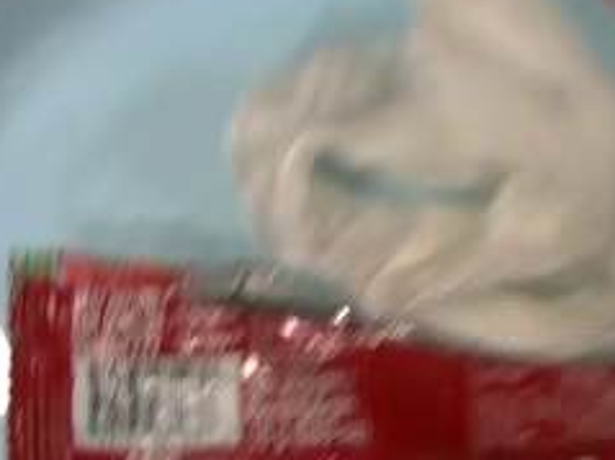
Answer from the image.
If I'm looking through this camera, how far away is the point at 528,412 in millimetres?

165 millimeters

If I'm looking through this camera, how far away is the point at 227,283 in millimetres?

173 millimeters

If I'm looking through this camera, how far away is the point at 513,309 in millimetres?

165 millimeters

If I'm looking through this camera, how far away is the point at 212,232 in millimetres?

183 millimeters

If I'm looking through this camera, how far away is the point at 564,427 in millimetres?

165 millimeters

